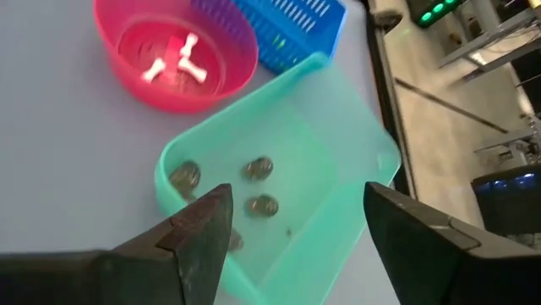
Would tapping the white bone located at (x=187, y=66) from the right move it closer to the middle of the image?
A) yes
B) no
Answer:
B) no
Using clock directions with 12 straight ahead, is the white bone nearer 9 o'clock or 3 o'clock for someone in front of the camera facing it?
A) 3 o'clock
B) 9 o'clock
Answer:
A) 3 o'clock
